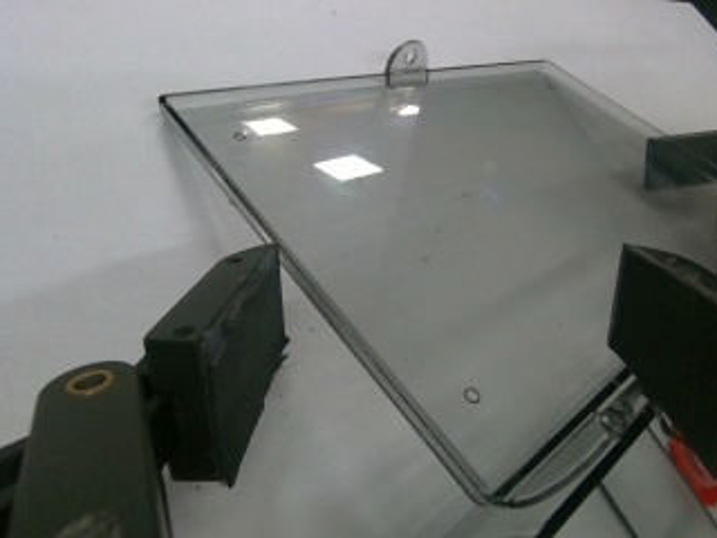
Input: I need to know which is nearer the camera, the point at (377, 447) or the point at (229, 409).
Output: The point at (229, 409) is in front.
Input: Would the point at (54, 258) be farther from the viewpoint than the point at (579, 171)? (Y/N)
Output: N.
Input: the point at (471, 319) vs the point at (695, 290), which is further away
Output: The point at (471, 319) lies farther out.
Input: From the camera's point of view, is the point at (624, 348) more than 10 centimeters away? (Y/N)
Output: N.
Input: Estimate, in the real 3D scene, the distance from the point at (624, 348) to the point at (377, 447). (in cm) Round it.
Output: Just about 6 centimeters.
Input: need distance the point at (229, 409) to the point at (471, 319)
(in cm) Round it.
Output: Roughly 8 centimeters in a straight line.
